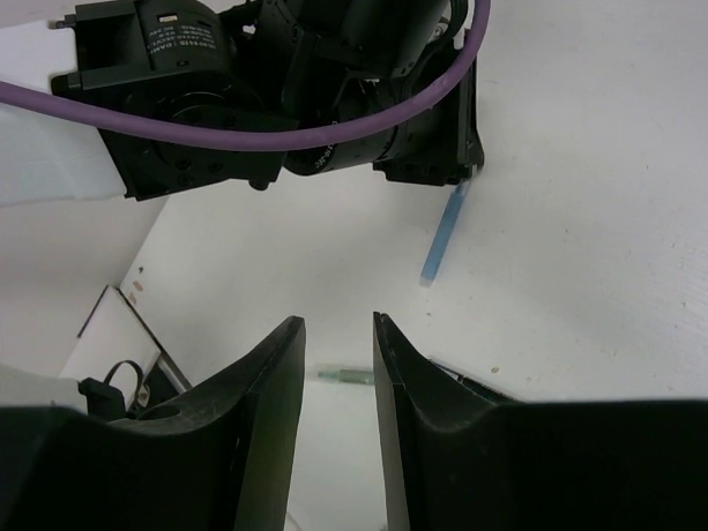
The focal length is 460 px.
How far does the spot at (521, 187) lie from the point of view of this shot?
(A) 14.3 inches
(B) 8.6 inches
A
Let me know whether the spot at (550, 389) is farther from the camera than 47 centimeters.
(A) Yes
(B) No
B
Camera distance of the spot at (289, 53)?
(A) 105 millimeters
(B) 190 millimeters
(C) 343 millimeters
B
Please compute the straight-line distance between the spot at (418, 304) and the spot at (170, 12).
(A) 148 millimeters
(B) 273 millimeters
B
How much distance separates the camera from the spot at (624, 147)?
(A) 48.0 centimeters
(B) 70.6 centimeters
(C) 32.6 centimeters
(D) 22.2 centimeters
C
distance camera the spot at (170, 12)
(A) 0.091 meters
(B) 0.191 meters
B
